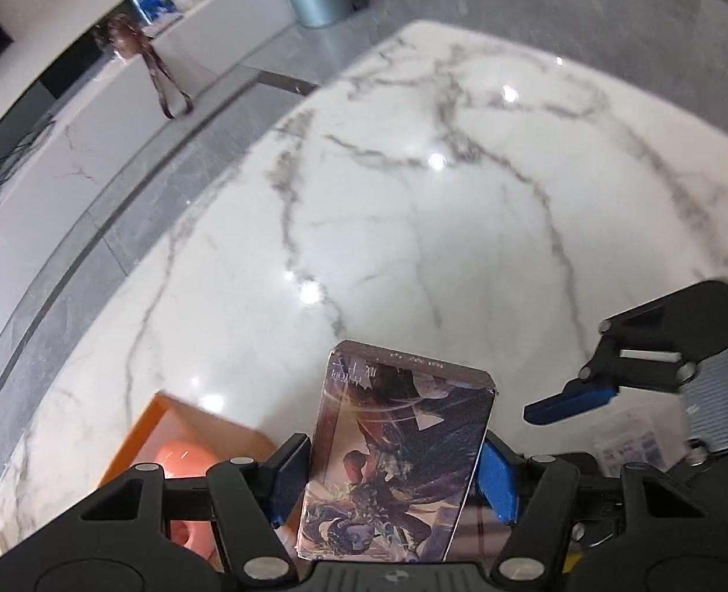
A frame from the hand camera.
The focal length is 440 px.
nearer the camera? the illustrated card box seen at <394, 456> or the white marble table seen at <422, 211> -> illustrated card box
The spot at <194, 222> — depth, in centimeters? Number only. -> 45.8
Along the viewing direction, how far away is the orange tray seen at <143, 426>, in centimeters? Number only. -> 22.1
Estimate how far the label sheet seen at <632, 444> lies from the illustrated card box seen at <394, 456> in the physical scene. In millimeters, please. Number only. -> 207
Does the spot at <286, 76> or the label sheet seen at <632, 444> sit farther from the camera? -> spot at <286, 76>
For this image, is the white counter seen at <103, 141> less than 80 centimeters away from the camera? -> No.
